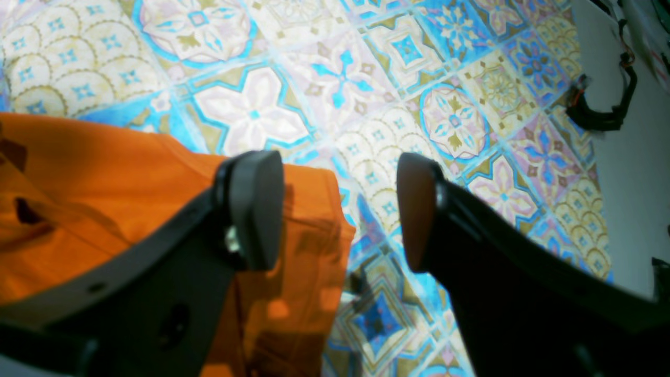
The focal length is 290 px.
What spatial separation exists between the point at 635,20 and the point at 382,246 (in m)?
0.728

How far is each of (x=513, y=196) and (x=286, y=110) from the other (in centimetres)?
24.0

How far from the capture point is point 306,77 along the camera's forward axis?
24.6 centimetres

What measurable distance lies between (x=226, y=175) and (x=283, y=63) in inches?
7.55

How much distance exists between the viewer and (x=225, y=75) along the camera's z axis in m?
0.221

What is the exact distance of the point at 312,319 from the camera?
185mm

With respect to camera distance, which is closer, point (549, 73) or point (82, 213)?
point (82, 213)

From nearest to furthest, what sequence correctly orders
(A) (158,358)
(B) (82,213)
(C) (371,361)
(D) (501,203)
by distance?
(A) (158,358), (B) (82,213), (C) (371,361), (D) (501,203)

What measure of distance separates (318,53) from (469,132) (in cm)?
17.2

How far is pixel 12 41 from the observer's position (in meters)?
0.177

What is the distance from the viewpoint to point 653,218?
37.4 cm

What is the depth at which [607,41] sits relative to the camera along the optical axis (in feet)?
1.549

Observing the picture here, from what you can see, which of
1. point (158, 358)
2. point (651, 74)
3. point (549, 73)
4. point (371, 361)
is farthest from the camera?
point (651, 74)

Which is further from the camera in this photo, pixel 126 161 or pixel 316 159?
pixel 316 159

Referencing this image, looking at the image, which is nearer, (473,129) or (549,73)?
(473,129)

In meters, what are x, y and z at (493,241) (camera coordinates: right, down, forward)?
(0.036, 0.012, 0.066)

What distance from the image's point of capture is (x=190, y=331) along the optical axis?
0.070m

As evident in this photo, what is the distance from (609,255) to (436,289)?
0.244 metres

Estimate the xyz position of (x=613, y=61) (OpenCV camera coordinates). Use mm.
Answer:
(451, -207, 457)

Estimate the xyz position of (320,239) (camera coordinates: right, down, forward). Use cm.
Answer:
(-1.0, 3.5, 20.0)

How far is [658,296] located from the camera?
1.094 feet

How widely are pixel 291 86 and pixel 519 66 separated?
30.7 centimetres

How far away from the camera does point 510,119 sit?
1.068 ft
